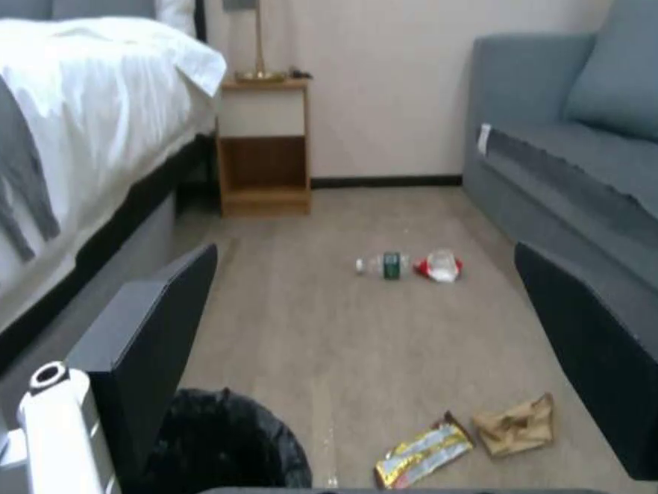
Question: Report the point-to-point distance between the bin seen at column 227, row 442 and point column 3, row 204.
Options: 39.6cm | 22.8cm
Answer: 39.6cm

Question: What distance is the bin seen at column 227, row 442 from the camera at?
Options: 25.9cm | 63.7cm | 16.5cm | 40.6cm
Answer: 40.6cm

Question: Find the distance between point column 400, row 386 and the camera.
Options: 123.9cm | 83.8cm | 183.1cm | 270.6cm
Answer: 83.8cm

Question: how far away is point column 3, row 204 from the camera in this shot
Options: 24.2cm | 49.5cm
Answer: 49.5cm

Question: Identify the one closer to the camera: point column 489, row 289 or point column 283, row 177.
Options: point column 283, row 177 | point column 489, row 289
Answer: point column 489, row 289

